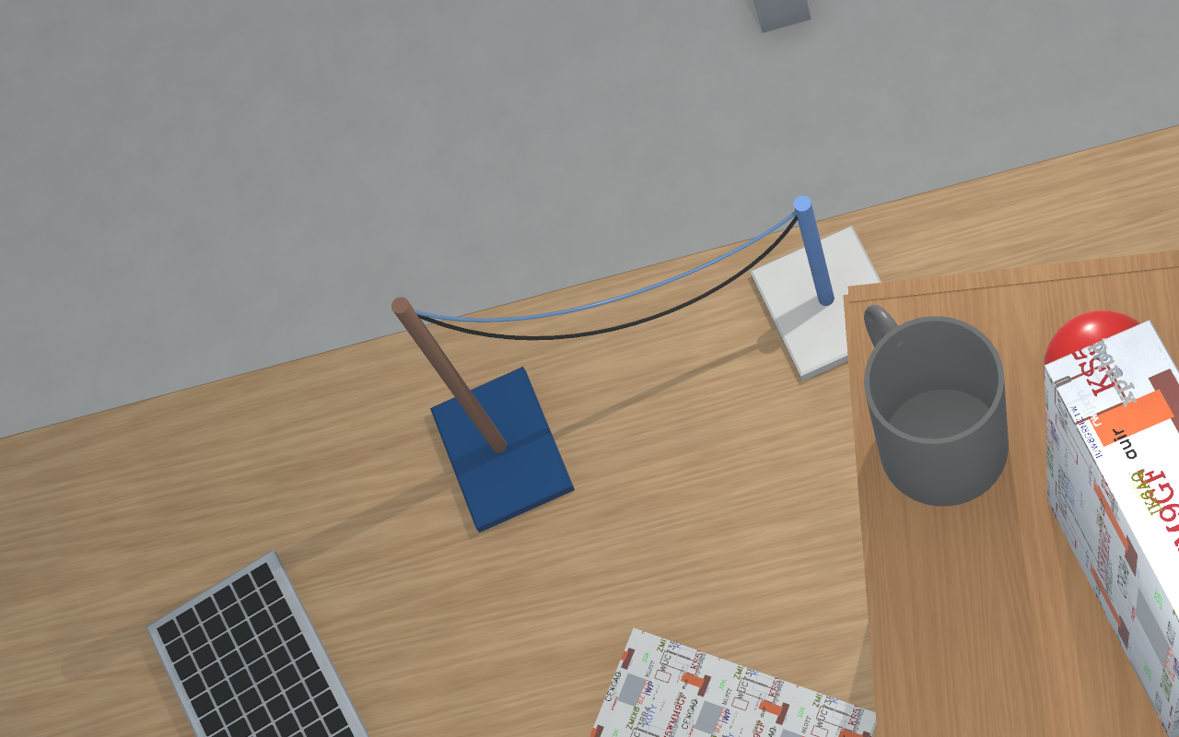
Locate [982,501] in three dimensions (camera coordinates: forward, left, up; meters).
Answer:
(1.212, -0.236, -0.080)

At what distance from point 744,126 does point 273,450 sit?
95.3cm

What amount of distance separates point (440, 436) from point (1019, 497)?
68.8 cm

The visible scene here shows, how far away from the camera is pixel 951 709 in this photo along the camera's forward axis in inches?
45.97

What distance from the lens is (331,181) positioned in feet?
8.694

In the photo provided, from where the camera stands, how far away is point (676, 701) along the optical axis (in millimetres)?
1640

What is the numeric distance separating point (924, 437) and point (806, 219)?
0.400 m

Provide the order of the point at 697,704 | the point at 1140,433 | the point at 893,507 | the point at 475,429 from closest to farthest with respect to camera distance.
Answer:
1. the point at 1140,433
2. the point at 893,507
3. the point at 697,704
4. the point at 475,429

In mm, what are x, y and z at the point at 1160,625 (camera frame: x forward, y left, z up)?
(1011, -286, -129)

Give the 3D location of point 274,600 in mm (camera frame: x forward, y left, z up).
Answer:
(1746, 272, -201)

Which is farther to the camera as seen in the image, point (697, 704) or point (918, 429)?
point (697, 704)

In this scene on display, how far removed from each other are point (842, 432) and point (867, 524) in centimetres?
49.4

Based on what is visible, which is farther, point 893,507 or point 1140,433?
point 893,507

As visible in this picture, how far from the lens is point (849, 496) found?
66.47 inches

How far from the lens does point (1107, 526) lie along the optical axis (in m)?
1.037

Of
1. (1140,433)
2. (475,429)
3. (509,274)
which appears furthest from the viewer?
(509,274)

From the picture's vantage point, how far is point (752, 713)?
1.623 m

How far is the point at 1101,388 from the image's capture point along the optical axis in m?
1.004

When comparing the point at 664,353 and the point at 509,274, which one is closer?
the point at 664,353

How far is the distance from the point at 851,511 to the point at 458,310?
95.4cm

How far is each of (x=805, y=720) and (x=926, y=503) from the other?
0.443 meters

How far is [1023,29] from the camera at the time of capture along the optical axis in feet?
8.265

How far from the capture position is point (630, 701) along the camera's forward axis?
164.8cm
